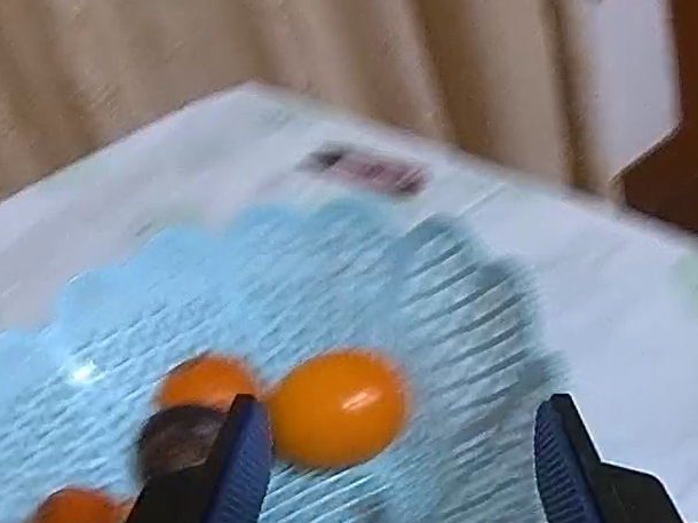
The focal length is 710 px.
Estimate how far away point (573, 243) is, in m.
0.286
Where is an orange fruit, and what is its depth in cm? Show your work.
Location: (343, 404)
Endpoints: (332, 351), (347, 466)
Size in pixels = sqrt((347 - 332)^2 + (466 - 351)^2) = 116 px
Physical size ≈ 3.5 cm
Distance = focal length * physical size / size in pixels = 710 * 3.5 / 116 = 21.4 cm
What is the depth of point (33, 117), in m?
0.689
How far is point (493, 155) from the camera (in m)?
0.963
